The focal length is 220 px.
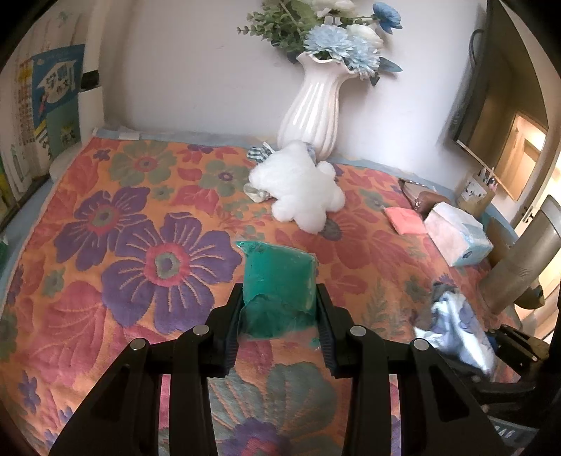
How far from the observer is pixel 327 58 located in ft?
0.620

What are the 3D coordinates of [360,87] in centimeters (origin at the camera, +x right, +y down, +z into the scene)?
(16.1, -28.6, 32.8)

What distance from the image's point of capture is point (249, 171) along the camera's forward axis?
0.884 ft

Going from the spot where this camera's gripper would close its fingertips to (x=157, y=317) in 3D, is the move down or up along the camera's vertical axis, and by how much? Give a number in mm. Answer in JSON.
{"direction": "down", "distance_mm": 20}

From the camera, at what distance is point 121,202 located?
178 mm

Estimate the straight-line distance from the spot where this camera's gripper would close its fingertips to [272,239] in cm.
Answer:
7.1

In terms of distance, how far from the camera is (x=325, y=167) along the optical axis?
213 millimetres

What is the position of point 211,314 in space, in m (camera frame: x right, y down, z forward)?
(-0.030, 0.036, 0.088)

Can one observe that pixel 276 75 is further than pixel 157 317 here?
Yes

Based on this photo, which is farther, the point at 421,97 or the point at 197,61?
the point at 421,97

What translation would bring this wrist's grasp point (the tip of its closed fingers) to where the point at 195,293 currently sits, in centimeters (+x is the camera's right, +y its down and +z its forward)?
(-5.8, 0.7, 0.9)

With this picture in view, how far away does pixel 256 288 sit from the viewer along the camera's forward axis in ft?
0.308

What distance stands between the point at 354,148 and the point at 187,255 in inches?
16.51

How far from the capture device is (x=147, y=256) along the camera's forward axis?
0.147m

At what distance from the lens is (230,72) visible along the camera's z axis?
0.278m

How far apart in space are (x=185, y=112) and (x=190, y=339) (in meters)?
0.375

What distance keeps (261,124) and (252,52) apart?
0.140m

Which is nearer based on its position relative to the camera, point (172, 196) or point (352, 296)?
point (352, 296)

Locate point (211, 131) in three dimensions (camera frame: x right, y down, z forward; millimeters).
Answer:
(-121, -187, 348)

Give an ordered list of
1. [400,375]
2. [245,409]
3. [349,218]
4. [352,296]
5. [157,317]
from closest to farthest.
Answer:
[400,375] → [245,409] → [157,317] → [352,296] → [349,218]

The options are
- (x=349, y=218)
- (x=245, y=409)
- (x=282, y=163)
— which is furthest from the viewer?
(x=349, y=218)

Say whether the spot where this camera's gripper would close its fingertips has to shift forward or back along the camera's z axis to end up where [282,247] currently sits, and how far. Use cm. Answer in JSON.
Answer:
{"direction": "back", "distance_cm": 1.9}

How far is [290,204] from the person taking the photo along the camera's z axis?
202mm

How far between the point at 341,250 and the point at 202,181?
0.170 m

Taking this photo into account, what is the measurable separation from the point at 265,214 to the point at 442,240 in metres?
0.258

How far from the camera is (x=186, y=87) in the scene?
0.911 feet

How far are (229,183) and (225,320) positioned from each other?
0.609ft
